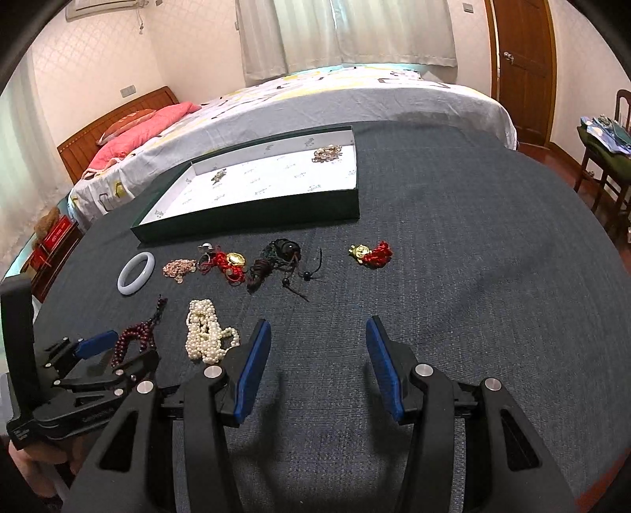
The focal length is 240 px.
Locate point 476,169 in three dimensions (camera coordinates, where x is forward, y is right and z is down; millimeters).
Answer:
(274, 227, -137)

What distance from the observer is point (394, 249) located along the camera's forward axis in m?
0.201

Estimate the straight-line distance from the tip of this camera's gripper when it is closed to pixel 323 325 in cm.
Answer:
3.9

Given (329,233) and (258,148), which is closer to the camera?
(329,233)

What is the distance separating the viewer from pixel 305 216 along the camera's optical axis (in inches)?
9.46

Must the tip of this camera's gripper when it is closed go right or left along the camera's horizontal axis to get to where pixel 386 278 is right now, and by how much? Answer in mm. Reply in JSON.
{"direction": "right", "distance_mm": 52}

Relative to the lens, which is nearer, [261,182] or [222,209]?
[222,209]

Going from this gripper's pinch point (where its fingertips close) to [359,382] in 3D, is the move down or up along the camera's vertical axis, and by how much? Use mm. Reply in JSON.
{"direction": "down", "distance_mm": 36}

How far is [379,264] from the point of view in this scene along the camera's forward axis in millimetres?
192

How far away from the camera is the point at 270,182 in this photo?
1.068ft

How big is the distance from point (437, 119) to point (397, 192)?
384 millimetres

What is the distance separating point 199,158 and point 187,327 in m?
0.368

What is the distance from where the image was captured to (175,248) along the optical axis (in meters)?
0.273

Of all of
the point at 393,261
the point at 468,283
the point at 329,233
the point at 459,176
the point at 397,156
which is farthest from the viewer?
the point at 397,156

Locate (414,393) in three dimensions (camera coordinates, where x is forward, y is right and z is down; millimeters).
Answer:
(67, 31, 42)

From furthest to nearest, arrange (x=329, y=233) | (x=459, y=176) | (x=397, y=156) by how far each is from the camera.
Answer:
(x=397, y=156) → (x=459, y=176) → (x=329, y=233)

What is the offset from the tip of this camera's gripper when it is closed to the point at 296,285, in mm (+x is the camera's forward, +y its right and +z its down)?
(67, -19, -20)

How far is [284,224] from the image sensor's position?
25.0 cm

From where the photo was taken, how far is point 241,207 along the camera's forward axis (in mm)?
237

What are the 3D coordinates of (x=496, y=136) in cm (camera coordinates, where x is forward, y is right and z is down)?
(43.2, 46.0, -33.1)

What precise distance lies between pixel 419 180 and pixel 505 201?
115 mm

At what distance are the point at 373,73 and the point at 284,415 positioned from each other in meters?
1.256

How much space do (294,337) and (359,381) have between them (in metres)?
0.056

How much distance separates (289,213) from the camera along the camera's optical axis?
238 millimetres

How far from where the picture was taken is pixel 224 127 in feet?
1.851

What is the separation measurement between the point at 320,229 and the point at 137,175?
88.1 centimetres
